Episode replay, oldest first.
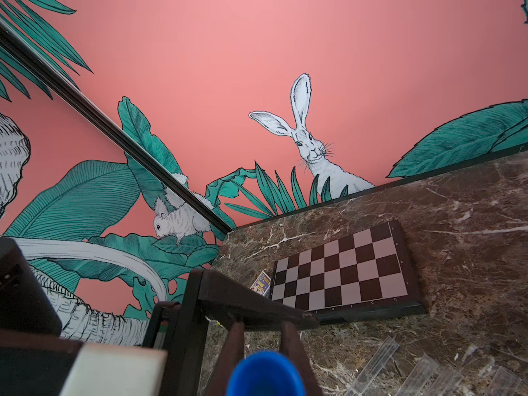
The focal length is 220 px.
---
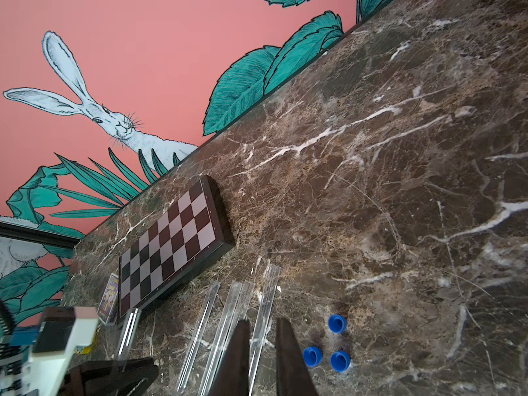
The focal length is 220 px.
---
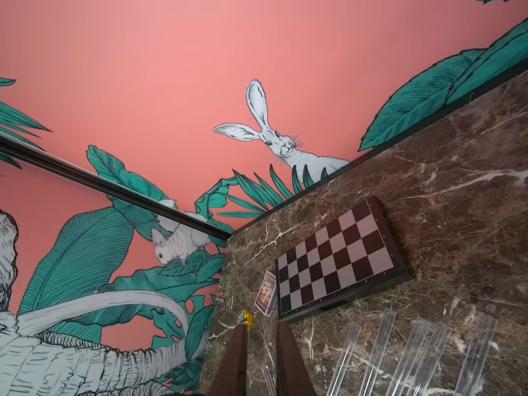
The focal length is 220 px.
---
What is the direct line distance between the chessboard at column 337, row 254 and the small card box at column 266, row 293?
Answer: 23.3cm
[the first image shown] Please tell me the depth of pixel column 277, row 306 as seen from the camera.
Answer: 14.3cm
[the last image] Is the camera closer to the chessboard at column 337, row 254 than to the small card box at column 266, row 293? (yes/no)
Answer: Yes
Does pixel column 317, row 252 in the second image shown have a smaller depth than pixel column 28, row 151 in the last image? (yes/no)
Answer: Yes
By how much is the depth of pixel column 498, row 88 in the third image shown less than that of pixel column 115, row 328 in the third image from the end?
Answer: 28.7cm
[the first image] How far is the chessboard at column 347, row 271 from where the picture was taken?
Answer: 39.2cm
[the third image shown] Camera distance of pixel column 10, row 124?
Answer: 61.1cm
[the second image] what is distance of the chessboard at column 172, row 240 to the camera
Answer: 39.8cm
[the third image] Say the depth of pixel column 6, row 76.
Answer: 49.8cm
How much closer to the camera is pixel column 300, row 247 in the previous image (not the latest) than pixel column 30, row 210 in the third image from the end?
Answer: 27.9cm
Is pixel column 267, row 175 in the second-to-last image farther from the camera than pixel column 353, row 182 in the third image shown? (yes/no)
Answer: No
